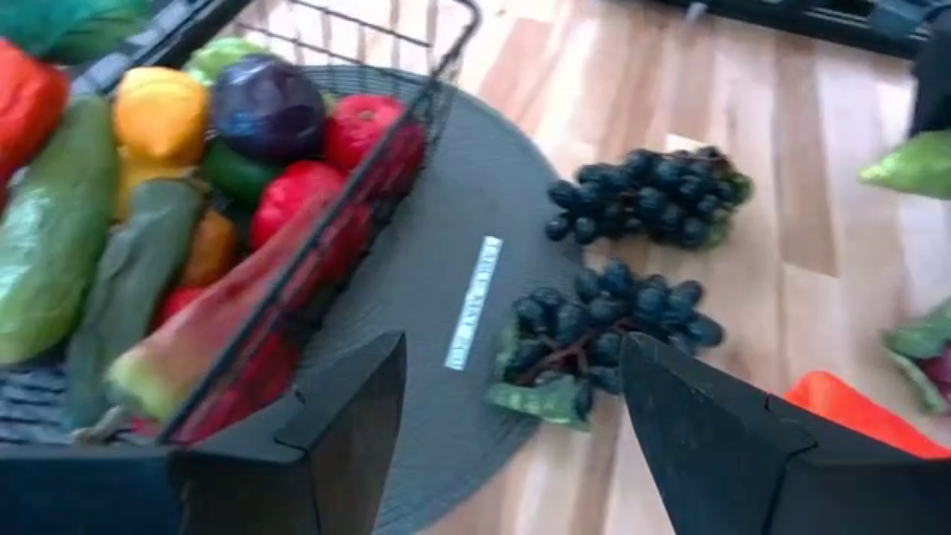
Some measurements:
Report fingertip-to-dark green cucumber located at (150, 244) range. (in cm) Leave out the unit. 19.6
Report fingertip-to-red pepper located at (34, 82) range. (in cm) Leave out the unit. 26.8
